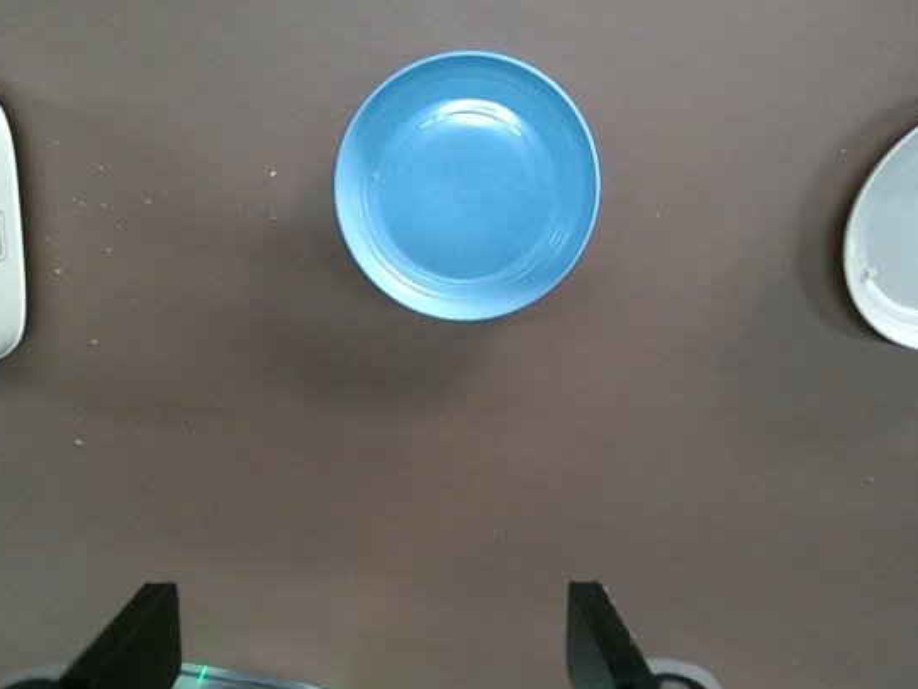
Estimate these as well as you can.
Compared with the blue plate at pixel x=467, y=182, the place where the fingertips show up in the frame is lower.
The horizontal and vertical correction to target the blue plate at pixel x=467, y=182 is 0.05 metres right and 0.16 metres up.
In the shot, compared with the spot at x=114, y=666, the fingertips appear higher.
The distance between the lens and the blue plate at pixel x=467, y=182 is 0.51 metres.
